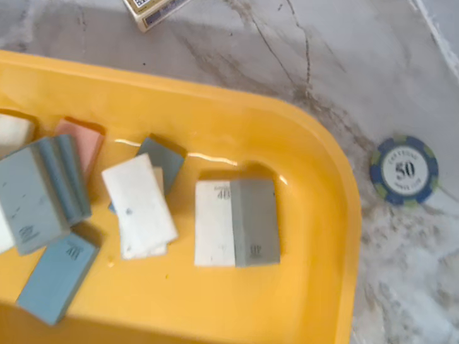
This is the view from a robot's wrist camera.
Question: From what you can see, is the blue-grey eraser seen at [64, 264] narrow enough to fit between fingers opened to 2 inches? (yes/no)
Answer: yes

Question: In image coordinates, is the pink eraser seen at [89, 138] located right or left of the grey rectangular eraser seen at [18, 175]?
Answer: right

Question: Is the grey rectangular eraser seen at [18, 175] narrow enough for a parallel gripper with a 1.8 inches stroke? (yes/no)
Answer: yes

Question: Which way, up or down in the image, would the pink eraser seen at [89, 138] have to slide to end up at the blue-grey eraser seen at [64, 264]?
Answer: down

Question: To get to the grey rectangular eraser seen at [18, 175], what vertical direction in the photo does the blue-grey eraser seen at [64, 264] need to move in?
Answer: up

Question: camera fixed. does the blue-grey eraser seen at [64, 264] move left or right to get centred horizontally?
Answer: right

